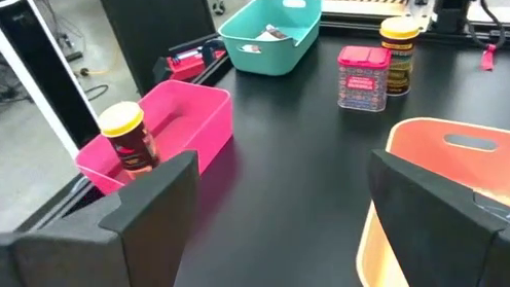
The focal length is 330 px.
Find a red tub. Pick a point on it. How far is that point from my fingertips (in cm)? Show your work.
Where the fingertips would meet: pixel (284, 163), depth ≈ 11.0 cm
Red tub: pixel (364, 76), depth ≈ 45.7 cm
Forward = object depth − fingertip depth = 45.7 − 11.0 = 34.7 cm
Right of the fingertips ≈ 14.2 cm
Down from the fingertips ≈ -5.8 cm
Straight-line distance = √(forward² + right² + down²) = √(34.7² + 14.2² + (-5.8)²) = 37.9 cm
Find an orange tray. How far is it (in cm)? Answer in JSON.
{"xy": [483, 173], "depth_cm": 34.1}
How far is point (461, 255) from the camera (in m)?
0.065
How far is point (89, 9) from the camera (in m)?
3.943
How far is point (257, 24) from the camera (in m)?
0.695
